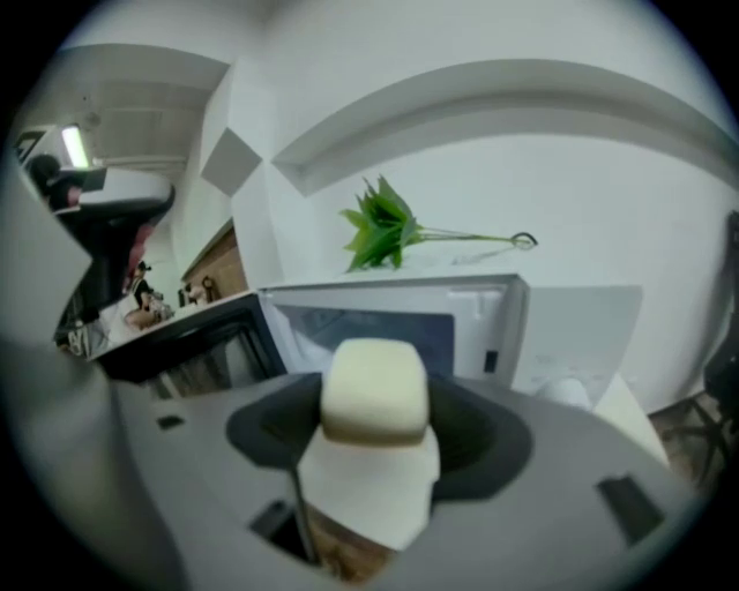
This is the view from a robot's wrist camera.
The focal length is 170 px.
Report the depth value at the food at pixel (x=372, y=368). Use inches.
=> 3.5 in.
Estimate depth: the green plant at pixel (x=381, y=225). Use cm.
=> 21.1 cm.
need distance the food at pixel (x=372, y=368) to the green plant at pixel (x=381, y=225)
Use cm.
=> 17.6 cm.
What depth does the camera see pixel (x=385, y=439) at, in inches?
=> 2.8 in.
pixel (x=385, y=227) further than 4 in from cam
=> Yes.
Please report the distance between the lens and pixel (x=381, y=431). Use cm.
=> 7.2 cm.
